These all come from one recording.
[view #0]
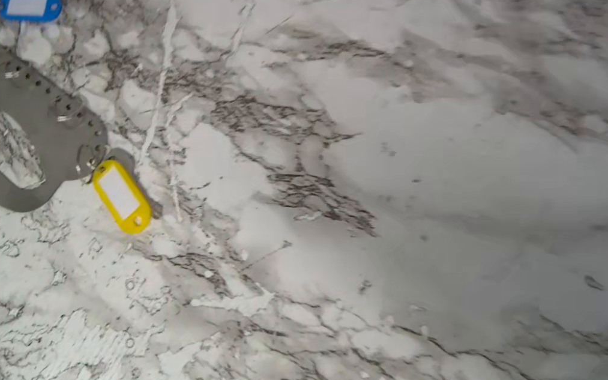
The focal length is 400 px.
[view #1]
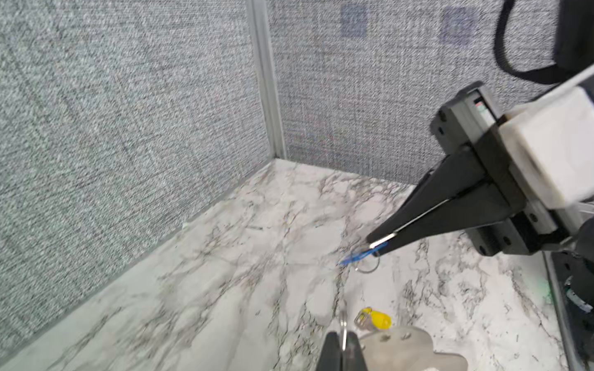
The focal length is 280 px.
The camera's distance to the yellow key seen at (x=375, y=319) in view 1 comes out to four hundred millimetres.
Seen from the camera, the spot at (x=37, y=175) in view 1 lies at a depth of four hundred eighty-six millimetres.
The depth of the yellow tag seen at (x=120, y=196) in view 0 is two hundred thirty-four millimetres.
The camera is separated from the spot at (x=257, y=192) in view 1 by seven hundred forty-two millimetres.
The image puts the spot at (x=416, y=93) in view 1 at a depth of six hundred forty-eight millimetres.
